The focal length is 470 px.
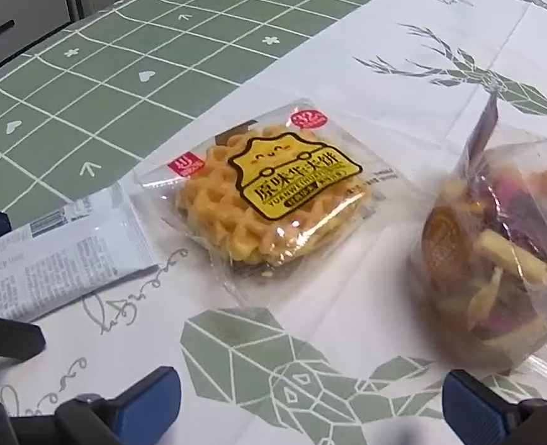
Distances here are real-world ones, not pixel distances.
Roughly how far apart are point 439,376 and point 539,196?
0.274 ft

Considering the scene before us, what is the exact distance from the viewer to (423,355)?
0.607 feet

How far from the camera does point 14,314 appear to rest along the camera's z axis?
19.0 cm

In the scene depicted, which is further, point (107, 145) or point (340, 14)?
point (340, 14)

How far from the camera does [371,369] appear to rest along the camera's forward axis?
182 millimetres

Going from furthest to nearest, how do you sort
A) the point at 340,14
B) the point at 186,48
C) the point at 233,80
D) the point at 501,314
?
the point at 340,14
the point at 186,48
the point at 233,80
the point at 501,314

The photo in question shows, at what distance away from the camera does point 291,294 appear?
0.679 ft

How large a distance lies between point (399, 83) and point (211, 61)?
140mm

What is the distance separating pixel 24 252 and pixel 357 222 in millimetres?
168

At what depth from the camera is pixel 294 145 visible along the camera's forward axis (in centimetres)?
23.3

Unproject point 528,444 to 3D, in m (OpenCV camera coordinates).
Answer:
(0.044, 0.038, 0.067)

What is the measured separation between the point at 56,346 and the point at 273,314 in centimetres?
9.9

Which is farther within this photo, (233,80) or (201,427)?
(233,80)

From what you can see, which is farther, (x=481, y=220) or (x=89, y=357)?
(x=89, y=357)

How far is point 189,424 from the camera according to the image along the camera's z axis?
0.168 m

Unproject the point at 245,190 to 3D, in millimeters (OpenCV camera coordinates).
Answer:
(-12, -14, 211)

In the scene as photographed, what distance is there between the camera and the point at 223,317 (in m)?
0.200

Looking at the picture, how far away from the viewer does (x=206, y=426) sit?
0.549 ft

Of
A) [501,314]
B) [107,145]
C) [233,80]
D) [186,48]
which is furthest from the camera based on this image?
[186,48]

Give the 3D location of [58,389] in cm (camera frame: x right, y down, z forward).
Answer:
(-9.2, 6.8, 17.6)

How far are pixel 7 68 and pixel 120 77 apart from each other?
131 millimetres

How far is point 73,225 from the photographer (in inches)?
8.85

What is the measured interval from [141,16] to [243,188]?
294 mm
